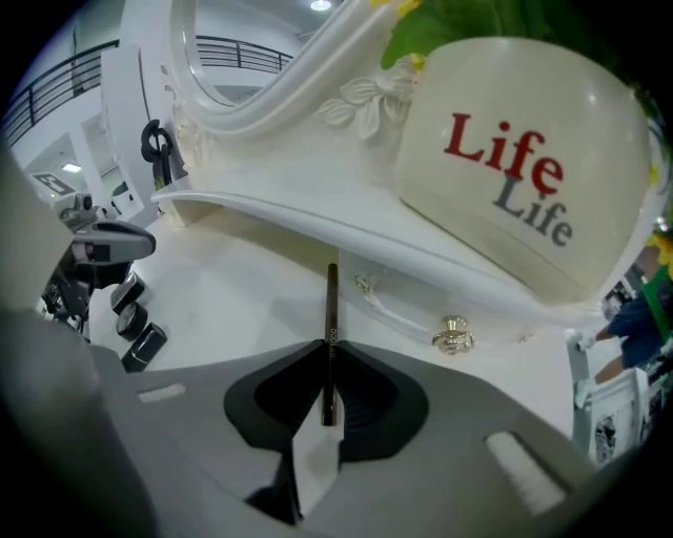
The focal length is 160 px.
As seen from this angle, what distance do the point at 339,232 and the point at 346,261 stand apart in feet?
0.126

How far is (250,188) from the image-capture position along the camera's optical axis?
0.119 meters

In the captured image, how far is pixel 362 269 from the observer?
101mm

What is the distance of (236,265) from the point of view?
183 millimetres

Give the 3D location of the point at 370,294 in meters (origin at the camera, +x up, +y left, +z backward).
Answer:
(-0.021, -0.025, -0.110)

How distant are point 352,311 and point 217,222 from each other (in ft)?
1.043

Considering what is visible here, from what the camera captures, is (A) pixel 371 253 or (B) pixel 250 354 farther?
(B) pixel 250 354

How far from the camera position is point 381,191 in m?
0.094

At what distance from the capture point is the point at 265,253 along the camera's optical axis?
7.71 inches

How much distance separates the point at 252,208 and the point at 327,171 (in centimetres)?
8.8

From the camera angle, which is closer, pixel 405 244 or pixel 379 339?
pixel 405 244

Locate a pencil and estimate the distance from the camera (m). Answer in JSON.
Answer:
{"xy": [330, 298], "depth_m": 0.137}

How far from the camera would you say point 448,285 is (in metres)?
0.053

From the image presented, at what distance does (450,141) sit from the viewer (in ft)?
0.129

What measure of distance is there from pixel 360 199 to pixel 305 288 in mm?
101

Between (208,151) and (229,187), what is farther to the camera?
(208,151)

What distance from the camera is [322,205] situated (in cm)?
8.5

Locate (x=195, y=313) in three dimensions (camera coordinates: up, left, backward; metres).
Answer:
(-0.052, 0.150, -0.134)
